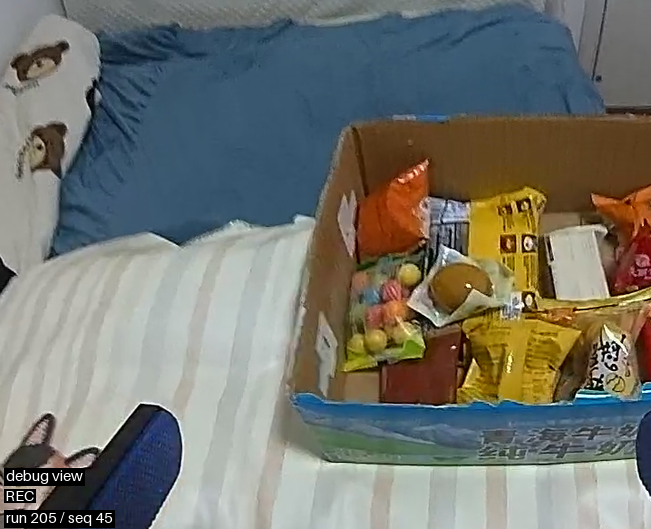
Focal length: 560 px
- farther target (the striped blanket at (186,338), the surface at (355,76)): the surface at (355,76)
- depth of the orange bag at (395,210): 44 centimeters
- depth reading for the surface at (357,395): 41 centimeters
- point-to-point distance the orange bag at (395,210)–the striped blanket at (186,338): 20 centimeters
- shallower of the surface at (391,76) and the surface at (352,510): the surface at (352,510)
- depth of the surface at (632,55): 170 centimeters
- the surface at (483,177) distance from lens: 47 centimeters
